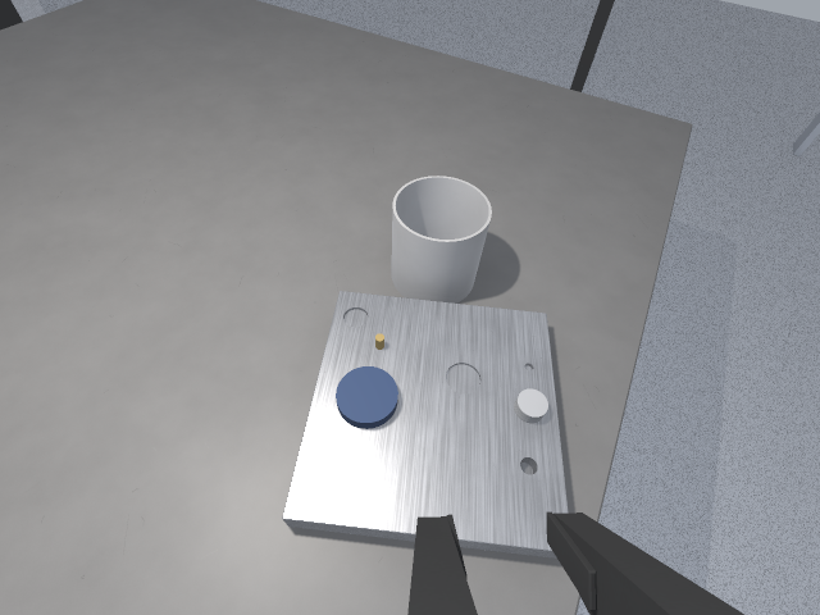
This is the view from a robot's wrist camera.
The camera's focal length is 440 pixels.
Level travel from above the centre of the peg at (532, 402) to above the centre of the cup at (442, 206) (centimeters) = 18.8
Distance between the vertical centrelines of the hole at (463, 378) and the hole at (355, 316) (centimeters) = 11.8
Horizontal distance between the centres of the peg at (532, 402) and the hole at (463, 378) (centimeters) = 6.1
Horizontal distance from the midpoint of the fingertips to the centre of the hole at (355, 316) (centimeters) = 23.7
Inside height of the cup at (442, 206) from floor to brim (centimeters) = 9.3
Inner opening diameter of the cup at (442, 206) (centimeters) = 8.9
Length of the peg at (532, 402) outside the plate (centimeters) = 1.3
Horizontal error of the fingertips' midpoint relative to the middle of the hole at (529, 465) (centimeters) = 12.4
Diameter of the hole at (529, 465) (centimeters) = 1.4
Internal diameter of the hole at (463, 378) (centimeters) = 3.1
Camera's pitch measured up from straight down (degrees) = 37
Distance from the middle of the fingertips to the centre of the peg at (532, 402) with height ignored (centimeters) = 16.7
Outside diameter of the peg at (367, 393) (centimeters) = 5.1
